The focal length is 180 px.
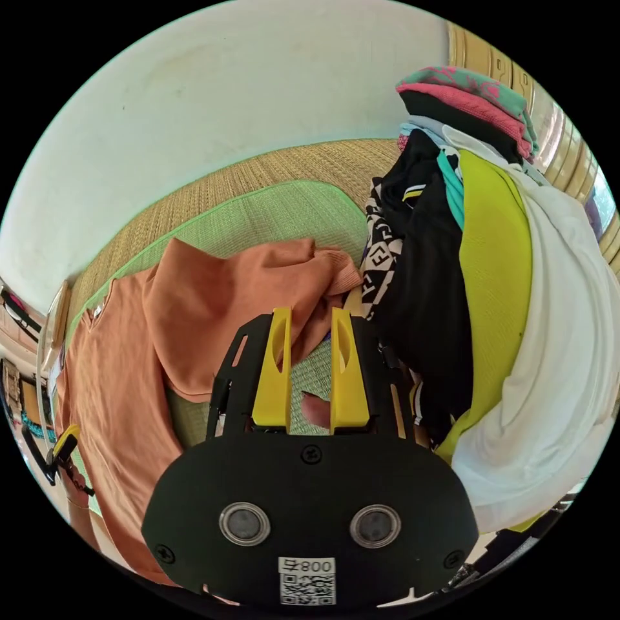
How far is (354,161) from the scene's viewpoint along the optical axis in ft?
1.388

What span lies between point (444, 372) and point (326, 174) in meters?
0.505

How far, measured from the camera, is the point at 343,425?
60 mm

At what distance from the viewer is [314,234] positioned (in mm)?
304

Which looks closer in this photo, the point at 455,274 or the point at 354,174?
the point at 455,274

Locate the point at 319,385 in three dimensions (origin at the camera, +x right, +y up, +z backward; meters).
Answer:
(0.008, -0.087, -0.212)

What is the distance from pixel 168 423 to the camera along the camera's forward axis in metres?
0.181

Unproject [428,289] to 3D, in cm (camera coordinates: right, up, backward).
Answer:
(10.3, 2.3, -14.0)

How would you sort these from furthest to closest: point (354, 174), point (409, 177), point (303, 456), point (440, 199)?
point (354, 174) > point (409, 177) > point (440, 199) > point (303, 456)

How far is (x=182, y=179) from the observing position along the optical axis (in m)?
0.426

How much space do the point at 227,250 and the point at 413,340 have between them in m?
0.326

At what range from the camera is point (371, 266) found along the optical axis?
21.2cm

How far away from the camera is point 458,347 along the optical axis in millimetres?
102

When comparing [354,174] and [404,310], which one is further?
[354,174]

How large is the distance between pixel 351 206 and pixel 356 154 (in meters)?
0.321

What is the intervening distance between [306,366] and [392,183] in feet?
0.917

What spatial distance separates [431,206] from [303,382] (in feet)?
0.859

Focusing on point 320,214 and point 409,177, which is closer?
point 409,177

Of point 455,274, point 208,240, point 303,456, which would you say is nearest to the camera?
point 303,456

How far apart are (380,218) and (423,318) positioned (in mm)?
159

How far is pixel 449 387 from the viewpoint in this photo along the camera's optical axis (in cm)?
10.2

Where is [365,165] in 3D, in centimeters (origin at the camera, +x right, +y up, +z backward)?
(15.4, 43.6, -41.1)

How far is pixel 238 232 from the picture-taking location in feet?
1.036
